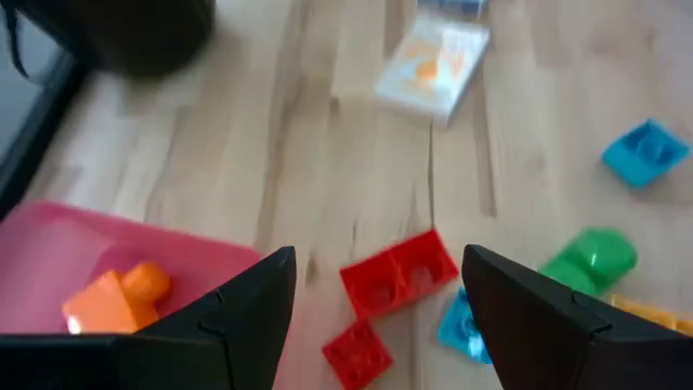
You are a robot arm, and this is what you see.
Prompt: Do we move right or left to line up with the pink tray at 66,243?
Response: left

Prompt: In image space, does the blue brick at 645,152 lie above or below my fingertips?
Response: above

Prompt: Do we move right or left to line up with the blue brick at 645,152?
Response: right

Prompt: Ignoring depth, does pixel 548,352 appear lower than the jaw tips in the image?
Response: yes

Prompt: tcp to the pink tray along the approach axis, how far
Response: approximately 12.6 cm

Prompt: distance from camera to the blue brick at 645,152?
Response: approximately 22.8 cm

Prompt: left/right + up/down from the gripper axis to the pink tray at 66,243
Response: left by 21.4 cm, down by 6.0 cm

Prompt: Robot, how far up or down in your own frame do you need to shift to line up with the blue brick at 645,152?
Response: up by 0.6 cm

